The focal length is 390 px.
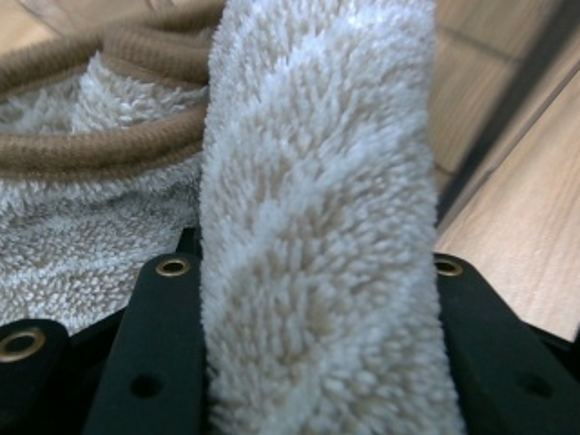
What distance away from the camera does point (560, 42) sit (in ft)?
0.531

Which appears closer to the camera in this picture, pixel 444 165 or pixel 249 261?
pixel 249 261

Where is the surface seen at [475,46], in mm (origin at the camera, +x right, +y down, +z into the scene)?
(75, -70, 165)

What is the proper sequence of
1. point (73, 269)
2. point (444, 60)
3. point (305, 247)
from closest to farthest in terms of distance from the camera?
1. point (305, 247)
2. point (73, 269)
3. point (444, 60)

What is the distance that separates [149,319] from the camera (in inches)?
2.61

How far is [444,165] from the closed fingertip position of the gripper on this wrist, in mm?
65

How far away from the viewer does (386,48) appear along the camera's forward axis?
67 mm

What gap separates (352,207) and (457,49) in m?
0.135

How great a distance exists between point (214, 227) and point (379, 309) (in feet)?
0.105

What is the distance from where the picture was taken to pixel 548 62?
158mm

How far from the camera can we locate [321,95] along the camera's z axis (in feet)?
0.220

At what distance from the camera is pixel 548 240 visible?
12.8 cm

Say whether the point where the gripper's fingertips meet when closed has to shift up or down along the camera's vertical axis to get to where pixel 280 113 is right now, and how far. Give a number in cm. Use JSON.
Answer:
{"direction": "up", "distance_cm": 2.5}

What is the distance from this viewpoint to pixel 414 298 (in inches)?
2.37

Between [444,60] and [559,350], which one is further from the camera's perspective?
[444,60]

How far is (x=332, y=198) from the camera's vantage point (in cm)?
6.3

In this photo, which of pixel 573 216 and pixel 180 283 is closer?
pixel 180 283

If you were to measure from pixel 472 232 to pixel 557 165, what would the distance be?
0.040 m

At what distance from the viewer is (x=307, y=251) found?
6.1 cm

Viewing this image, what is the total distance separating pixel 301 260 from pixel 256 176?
1.7 cm

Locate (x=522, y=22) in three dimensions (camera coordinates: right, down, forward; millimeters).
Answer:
(95, -80, 168)

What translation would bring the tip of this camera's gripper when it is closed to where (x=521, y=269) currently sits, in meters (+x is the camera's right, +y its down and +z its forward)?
(0.069, 0.009, 0.012)

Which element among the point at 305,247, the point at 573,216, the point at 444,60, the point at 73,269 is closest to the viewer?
the point at 305,247

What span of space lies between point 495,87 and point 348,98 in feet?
0.379

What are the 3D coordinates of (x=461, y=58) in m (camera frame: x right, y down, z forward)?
(0.068, -0.064, 0.162)

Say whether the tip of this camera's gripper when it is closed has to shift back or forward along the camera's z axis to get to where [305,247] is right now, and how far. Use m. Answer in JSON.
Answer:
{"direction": "back", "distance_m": 0.051}
